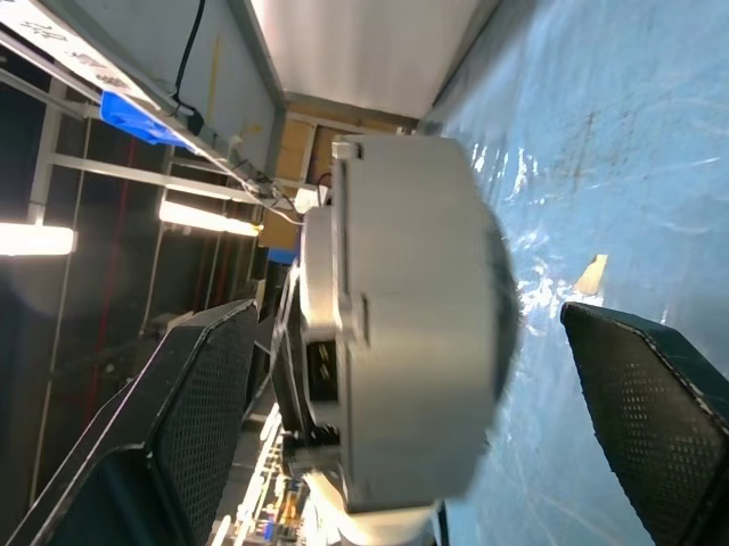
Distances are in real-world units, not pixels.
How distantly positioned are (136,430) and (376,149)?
6.2 centimetres

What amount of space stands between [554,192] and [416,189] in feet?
1.02

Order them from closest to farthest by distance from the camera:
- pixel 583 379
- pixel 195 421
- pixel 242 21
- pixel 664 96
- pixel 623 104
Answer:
1. pixel 195 421
2. pixel 583 379
3. pixel 664 96
4. pixel 623 104
5. pixel 242 21

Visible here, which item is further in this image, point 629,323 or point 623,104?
point 623,104

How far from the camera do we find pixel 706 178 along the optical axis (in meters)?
0.20

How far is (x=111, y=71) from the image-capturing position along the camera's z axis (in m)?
0.46

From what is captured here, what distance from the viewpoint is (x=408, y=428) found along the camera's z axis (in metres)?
0.08

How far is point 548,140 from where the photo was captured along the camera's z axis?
1.273 ft

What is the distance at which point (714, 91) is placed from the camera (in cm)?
20.8

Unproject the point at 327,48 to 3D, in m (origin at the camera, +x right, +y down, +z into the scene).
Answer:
(-0.066, -0.504, 0.988)

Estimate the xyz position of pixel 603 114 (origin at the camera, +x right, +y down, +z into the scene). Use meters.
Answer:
(0.168, -0.111, 0.305)

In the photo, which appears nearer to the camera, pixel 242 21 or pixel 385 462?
pixel 385 462

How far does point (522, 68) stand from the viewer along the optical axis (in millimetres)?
509

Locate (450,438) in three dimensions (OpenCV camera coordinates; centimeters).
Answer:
(1.7, 2.9, 8.0)

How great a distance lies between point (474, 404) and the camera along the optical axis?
0.254ft

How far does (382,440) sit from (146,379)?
4.0 centimetres

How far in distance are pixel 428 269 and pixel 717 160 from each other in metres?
0.20

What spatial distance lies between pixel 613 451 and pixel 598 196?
245 mm

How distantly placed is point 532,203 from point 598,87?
0.10m

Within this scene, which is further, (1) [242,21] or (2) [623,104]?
(1) [242,21]

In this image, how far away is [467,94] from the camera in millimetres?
786

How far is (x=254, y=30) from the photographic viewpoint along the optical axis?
886mm

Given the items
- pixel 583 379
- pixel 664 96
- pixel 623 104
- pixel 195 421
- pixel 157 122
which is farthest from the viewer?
pixel 157 122
